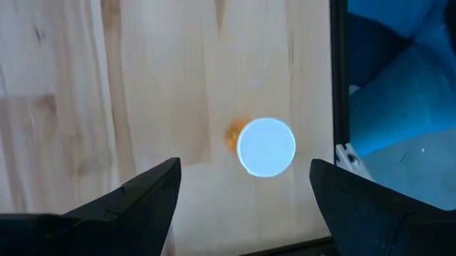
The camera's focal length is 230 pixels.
[request] Which way is the white cap at <265, 146>, left or right of the gripper jaws?
[reply] right
[request] Compute the distance along the gripper's forward axis from the finger tips to the white cap at <265, 146>. I need it in meters.
[reply] 0.079 m
